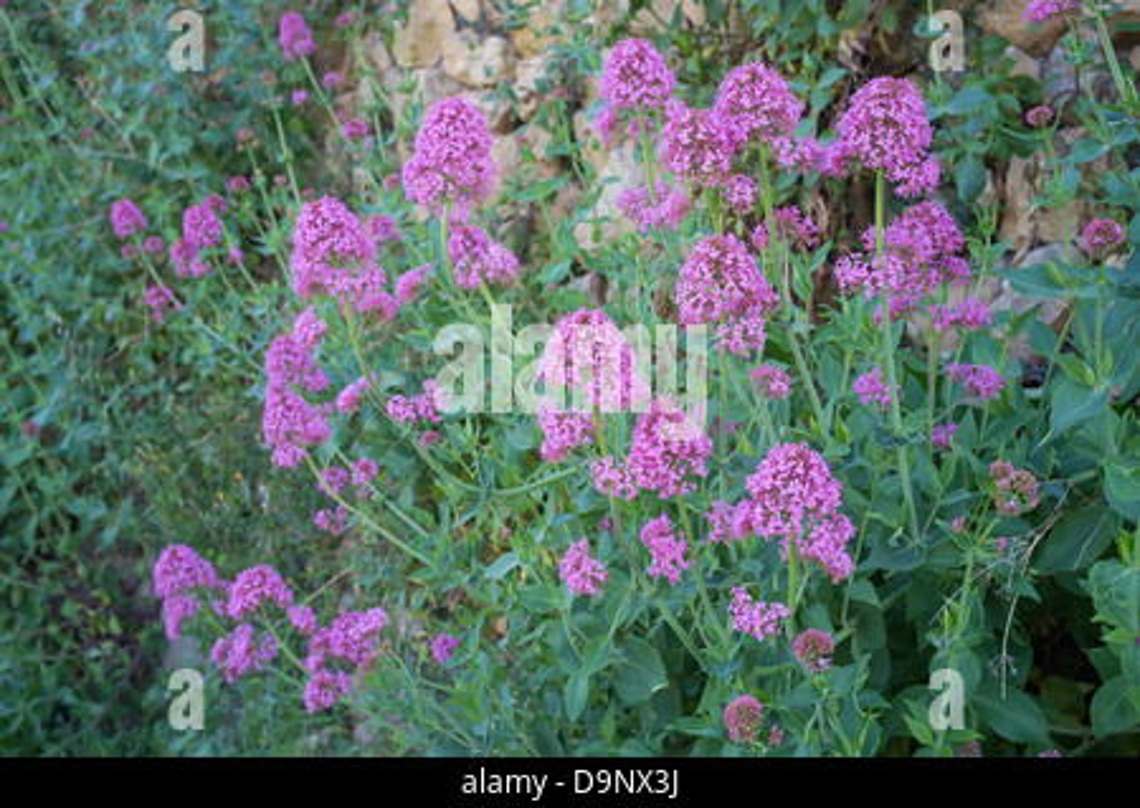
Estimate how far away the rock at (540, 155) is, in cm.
376.4
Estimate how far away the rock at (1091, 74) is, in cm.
269.3
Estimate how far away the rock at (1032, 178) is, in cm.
271.5
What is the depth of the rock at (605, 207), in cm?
345.5
